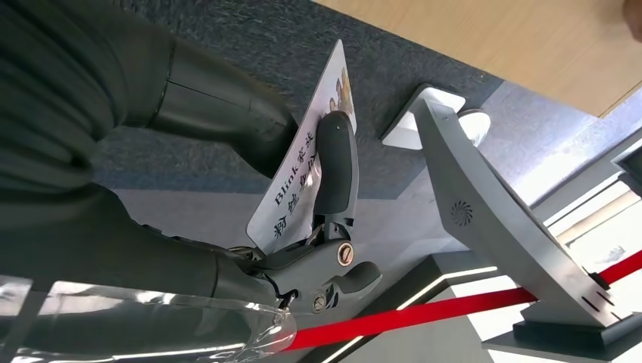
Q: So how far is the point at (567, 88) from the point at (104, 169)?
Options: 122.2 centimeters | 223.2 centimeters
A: 122.2 centimeters
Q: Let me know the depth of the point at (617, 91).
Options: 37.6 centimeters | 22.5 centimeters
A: 37.6 centimeters
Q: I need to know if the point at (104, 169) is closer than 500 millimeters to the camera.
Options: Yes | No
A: No
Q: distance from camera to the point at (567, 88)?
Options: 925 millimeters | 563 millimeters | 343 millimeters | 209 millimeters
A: 343 millimeters
